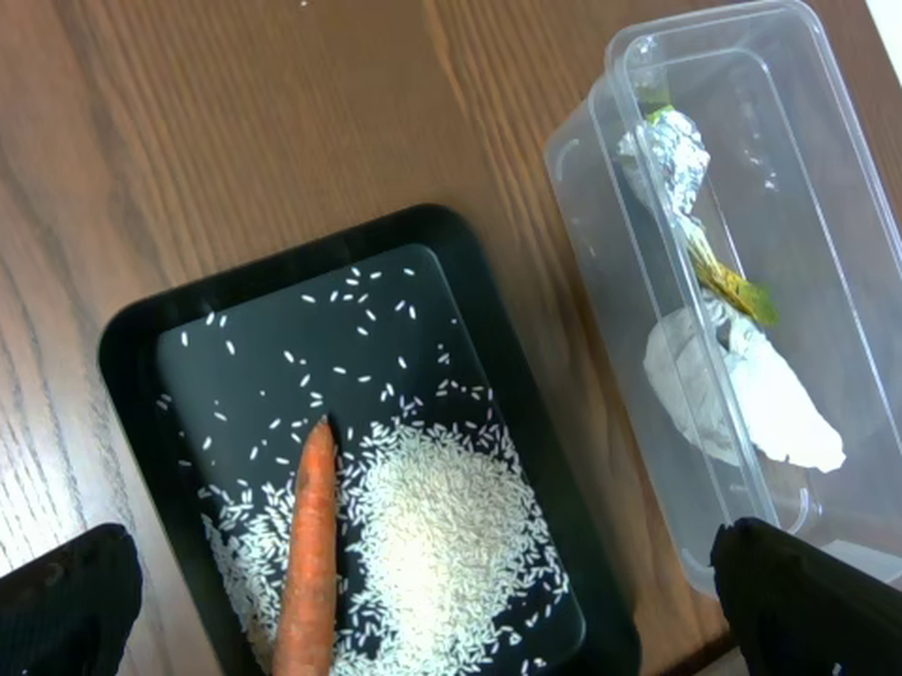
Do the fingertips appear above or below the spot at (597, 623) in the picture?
above
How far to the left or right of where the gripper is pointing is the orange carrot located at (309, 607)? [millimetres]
54 left
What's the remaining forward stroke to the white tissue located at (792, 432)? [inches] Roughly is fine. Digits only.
9
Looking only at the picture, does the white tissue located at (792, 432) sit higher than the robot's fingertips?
yes
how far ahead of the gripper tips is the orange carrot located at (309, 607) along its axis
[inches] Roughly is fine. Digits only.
5
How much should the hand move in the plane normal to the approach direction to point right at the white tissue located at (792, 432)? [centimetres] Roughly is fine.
22 right and 13 down
